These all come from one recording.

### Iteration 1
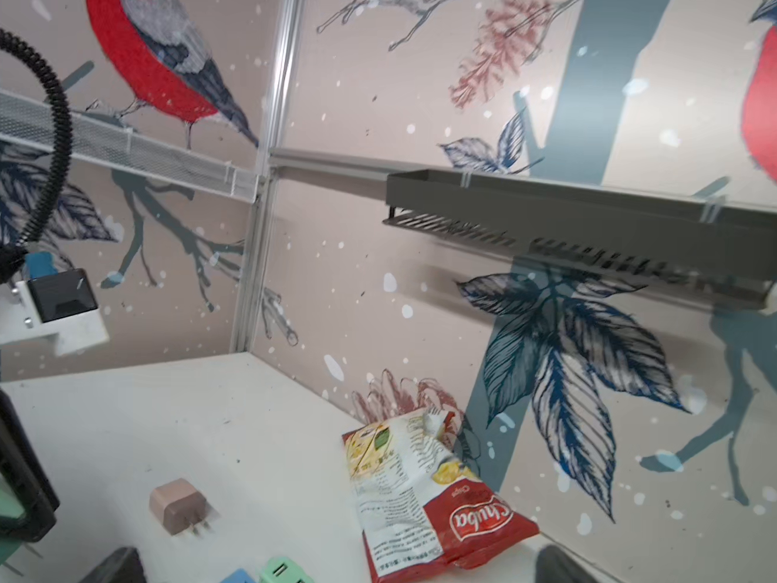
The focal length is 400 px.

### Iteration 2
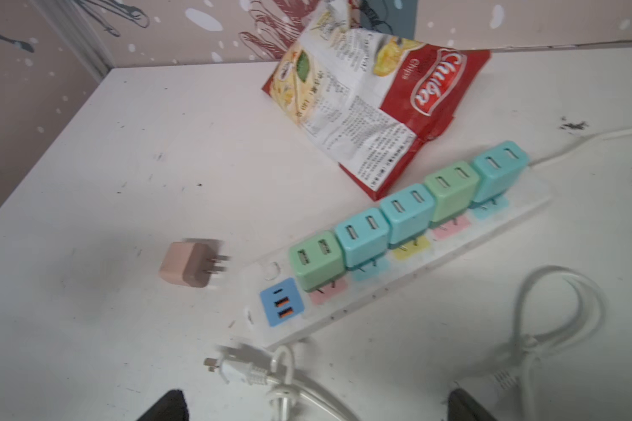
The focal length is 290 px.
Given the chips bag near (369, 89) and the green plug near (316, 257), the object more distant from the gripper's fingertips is the chips bag.
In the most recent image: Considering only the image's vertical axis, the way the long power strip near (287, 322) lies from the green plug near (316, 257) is down.
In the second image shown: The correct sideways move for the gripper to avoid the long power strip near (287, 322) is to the right.
